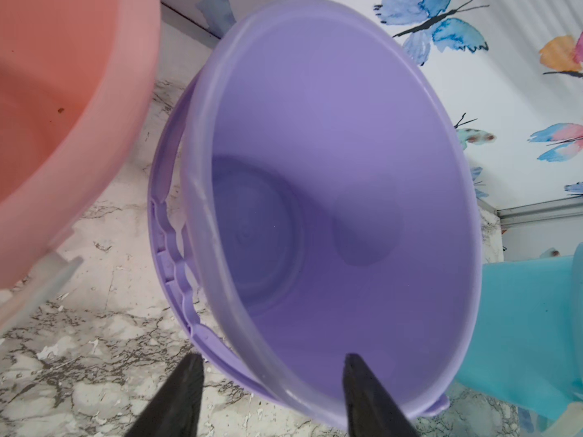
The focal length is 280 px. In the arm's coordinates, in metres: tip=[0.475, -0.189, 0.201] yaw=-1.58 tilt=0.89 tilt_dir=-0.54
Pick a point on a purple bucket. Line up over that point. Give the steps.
Purple bucket: pixel (332, 233)
Going straight down, the gripper lands at: (260, 361)
Gap right in the picture ≈ 0.143 m
Gap up in the picture ≈ 0.073 m
Picture right, in the arm's axes = (cos(yaw), sin(yaw)) = (cos(-1.58), sin(-1.58)) = (-0.009, -1.000)
Picture up, in the arm's axes = (-sin(yaw), cos(yaw)) = (1.000, -0.009)
Move = gap right × picture right + gap up × picture up = 0.143 × (-0.009, -1.000) + 0.073 × (1.000, -0.009) = (0.072, -0.144) m
Goal = tip + move = (0.475, -0.189) + (0.072, -0.144) = (0.547, -0.333) m
Distance to move = √(0.072² + (-0.144)²) = 0.161 m
Already lined up (within 0.02 m)? 0.161 ≥ 0.02, so no
